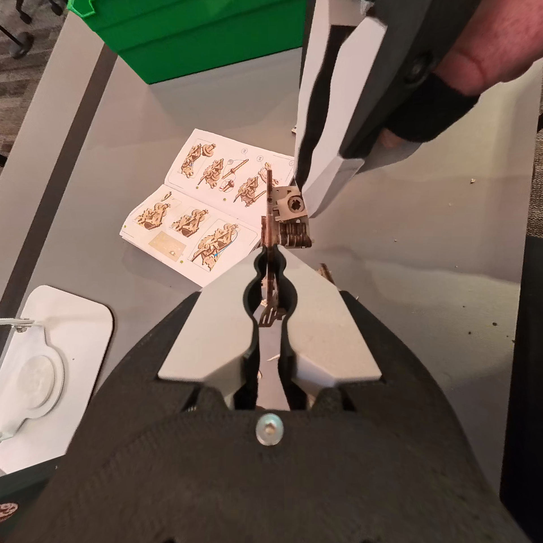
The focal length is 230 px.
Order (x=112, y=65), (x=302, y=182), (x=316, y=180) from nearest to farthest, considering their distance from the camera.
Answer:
(x=316, y=180)
(x=302, y=182)
(x=112, y=65)

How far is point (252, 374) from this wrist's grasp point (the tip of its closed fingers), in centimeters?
13.2

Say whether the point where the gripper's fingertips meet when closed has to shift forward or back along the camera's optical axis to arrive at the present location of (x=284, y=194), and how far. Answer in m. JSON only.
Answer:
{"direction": "forward", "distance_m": 0.021}

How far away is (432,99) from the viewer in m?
0.087

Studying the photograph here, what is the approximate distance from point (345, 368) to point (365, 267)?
0.553 ft

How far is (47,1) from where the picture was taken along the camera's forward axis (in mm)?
1980

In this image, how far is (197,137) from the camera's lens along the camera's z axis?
0.301m

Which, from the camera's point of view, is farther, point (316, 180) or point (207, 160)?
point (207, 160)

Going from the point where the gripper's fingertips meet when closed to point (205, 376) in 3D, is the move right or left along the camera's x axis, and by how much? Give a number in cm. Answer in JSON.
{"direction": "left", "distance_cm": 1.9}

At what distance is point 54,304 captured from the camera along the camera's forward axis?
31.5cm

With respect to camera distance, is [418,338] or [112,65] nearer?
[418,338]

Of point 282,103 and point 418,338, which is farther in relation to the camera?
point 282,103

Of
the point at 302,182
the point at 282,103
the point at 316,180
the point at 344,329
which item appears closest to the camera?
the point at 344,329

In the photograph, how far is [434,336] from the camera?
19.1cm

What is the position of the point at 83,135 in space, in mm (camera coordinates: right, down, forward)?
(-306, -221, 372)

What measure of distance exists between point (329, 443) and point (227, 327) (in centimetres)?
4.5

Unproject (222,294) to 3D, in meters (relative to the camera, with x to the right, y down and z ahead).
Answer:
(-0.020, 0.009, 0.093)

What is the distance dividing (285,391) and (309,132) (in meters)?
0.211

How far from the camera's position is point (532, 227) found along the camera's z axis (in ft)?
2.418

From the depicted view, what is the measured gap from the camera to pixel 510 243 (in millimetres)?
189

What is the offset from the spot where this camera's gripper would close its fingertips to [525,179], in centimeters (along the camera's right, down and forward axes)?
(21.7, -6.3, 4.3)

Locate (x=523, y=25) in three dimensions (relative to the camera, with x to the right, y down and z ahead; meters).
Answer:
(0.075, -0.073, 0.067)

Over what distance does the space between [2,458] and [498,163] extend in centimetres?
64.1

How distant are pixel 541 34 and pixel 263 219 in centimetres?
13.9

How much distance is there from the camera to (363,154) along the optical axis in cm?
10.3

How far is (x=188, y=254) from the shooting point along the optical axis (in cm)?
25.4

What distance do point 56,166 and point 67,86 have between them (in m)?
0.165
